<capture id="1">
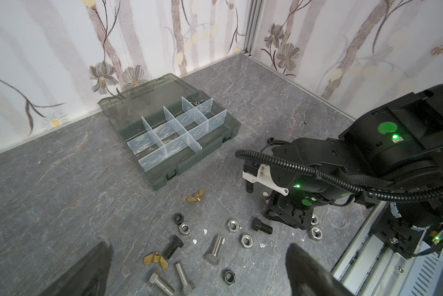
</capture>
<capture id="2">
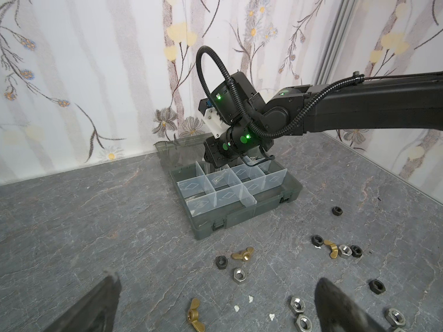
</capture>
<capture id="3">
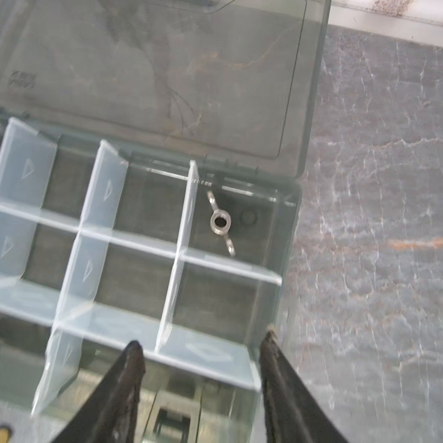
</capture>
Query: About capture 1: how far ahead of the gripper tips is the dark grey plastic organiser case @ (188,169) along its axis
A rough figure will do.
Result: roughly 339 mm
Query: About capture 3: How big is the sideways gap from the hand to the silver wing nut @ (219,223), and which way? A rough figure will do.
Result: 21 mm to the right
